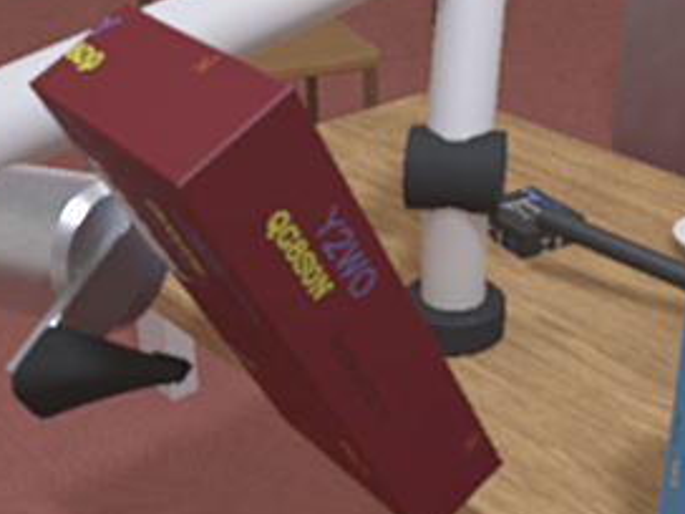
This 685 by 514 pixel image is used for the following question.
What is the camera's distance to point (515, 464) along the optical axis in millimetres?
813

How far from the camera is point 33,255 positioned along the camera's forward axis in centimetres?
41.4

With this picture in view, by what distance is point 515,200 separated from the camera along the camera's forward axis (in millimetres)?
1136

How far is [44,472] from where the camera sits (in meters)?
1.981

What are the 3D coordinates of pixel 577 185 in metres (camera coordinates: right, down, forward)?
(0.246, -0.075, 1.232)

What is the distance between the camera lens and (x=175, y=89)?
1.038 feet

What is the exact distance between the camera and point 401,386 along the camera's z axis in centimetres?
36.5

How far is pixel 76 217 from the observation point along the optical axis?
0.412m

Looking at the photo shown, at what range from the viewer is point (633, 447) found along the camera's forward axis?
0.827m

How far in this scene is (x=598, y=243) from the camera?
98.4 cm
